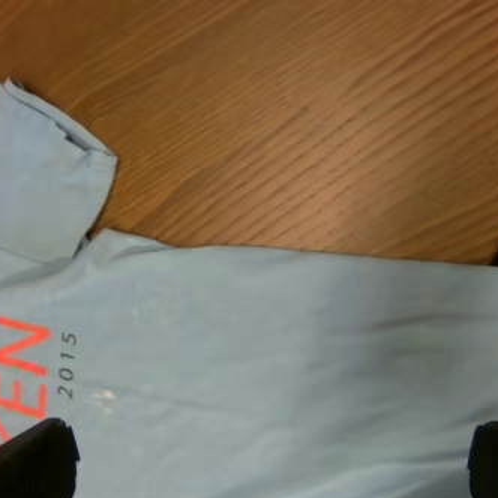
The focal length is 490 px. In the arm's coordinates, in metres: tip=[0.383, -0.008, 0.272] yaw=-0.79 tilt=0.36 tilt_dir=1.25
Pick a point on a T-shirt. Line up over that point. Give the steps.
T-shirt: at (273, 381)
Going straight down, the gripper lands at: (335, 275)
Gap right in the image ≈ -0.047 m
Gap up in the image ≈ -0.086 m
Image right, in the arm's axes = (cos(yaw), sin(yaw)) = (cos(-0.79), sin(-0.79)) = (0.704, -0.710)
Image up, in the arm's axes = (-sin(yaw), cos(yaw)) = (0.710, 0.704)
Move = gap right × image right + gap up × image up = -0.047 × (0.704, -0.710) + (-0.086) × (0.710, 0.704) = (-0.094, -0.027) m
Goal = tip + move = (0.383, -0.008) + (-0.094, -0.027) = (0.289, -0.035) m
Distance to move = √((-0.094)² + (-0.027)²) = 0.098 m
Lined up to begin with (within 0.02 m)? 0.098 ≥ 0.02, so no
